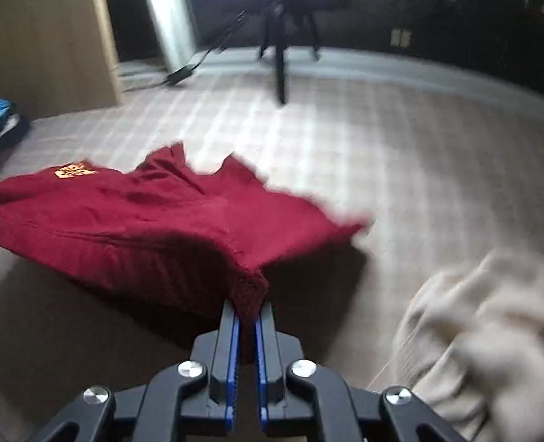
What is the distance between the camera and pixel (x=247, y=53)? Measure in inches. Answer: 23.0
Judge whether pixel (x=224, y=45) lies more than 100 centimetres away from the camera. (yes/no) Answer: No
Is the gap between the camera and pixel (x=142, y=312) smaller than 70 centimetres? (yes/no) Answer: Yes
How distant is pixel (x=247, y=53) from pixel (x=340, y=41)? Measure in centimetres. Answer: 19.6
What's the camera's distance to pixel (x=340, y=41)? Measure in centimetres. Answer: 54.2
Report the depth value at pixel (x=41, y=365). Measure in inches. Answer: 10.6
